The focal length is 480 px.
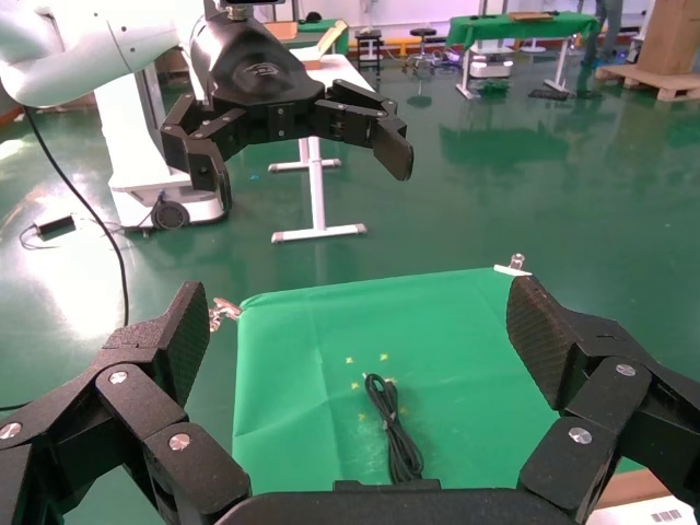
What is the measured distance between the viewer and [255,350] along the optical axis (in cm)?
82.2

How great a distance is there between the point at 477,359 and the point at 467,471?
21.8 cm

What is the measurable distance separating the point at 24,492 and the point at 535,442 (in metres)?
0.708

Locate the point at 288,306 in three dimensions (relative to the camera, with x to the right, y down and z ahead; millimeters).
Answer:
(-121, 86, 923)

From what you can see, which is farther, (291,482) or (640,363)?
(291,482)

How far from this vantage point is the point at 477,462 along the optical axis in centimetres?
64.3

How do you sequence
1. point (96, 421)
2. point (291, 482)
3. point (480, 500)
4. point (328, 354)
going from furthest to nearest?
1. point (328, 354)
2. point (291, 482)
3. point (96, 421)
4. point (480, 500)

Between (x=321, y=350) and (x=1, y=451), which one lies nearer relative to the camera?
(x=1, y=451)

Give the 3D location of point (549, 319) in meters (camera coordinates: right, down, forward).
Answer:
(0.051, 0.015, 0.124)

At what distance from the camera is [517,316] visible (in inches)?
5.72

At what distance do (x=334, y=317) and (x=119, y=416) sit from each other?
816 millimetres

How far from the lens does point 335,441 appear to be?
0.671 m

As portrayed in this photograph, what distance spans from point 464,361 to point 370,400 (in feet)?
0.596

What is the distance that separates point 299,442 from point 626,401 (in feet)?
2.080

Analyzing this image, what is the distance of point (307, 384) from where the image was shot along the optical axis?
2.491ft

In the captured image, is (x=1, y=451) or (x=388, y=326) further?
(x=388, y=326)

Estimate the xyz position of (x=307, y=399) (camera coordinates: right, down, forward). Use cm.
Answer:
(-6.6, 21.3, 73.3)

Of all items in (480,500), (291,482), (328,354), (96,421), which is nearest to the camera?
(480,500)

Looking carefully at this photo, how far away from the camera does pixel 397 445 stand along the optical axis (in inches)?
25.50

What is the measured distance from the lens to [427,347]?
832mm

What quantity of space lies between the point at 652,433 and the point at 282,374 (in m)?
0.716

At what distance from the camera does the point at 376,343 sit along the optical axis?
83.8cm

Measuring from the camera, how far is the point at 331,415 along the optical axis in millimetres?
710
